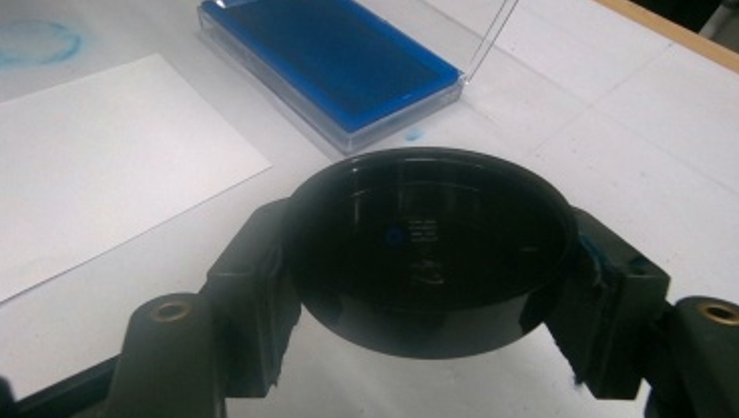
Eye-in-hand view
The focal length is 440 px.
**Question:** In this picture, how far from the camera is the spot at (167,218)?
**Answer:** 175 millimeters

**Question:** Could you work out the distance between the spot at (290,220) and the spot at (653,93)?
**Answer:** 297 millimeters

**Question:** How far away does the spot at (478,370) sit from the point where this was shot?
**Answer:** 150 millimeters

**Question:** How far does the spot at (653,93) lie from the point of view of this shot?
**Answer:** 290 millimeters

